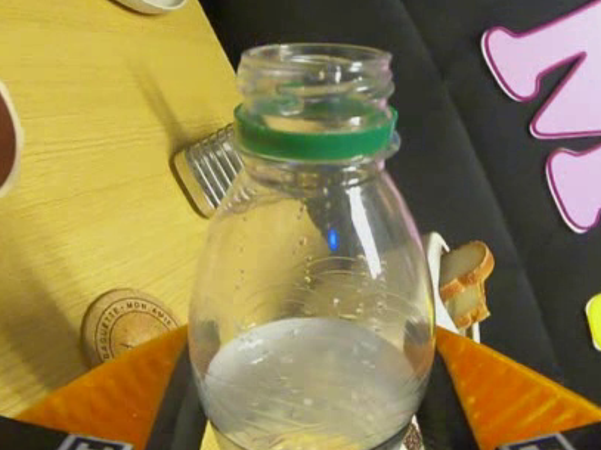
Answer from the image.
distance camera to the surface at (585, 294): 66.6 centimeters.
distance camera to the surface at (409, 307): 9.7 centimeters.
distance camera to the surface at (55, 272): 27.8 centimeters.
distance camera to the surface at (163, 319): 33.2 centimeters.
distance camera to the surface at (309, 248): 9.0 centimeters.
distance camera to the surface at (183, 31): 60.4 centimeters.
